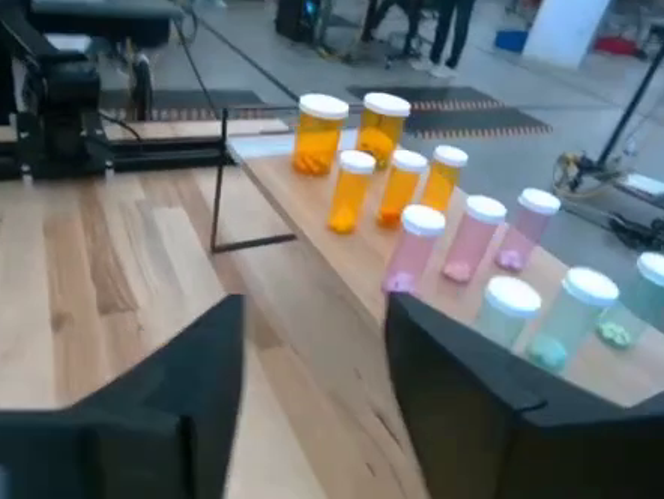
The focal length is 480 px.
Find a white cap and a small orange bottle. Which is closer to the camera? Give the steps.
White cap: pixel (663, 271), depth ≈ 30.4 cm
Small orange bottle: pixel (409, 163), depth ≈ 39.2 cm
Comparison: 30.4 < 39.2
Closer: white cap
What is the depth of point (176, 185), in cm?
71.1
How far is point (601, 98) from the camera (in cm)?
441.5
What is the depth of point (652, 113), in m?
3.397
